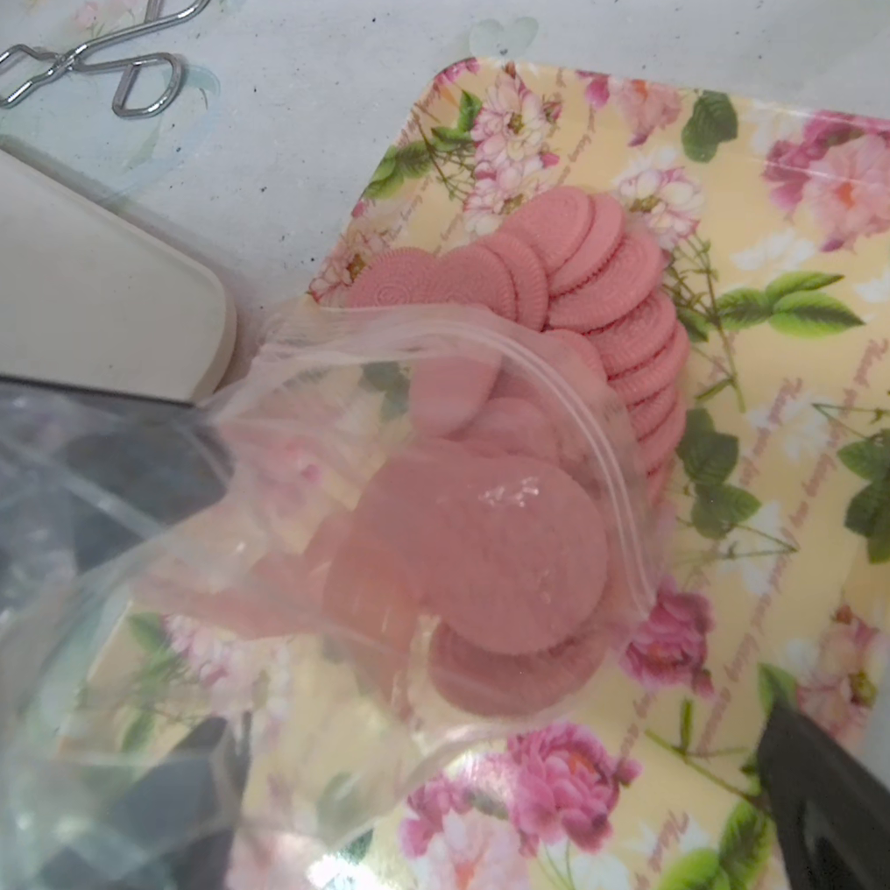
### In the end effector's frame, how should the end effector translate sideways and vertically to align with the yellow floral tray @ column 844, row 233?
Right: 10.8 cm, up: 4.9 cm

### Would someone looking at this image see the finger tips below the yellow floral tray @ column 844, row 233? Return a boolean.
True

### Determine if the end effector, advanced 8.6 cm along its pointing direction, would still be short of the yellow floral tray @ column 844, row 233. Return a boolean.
True

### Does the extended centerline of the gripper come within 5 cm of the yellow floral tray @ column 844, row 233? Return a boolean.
False

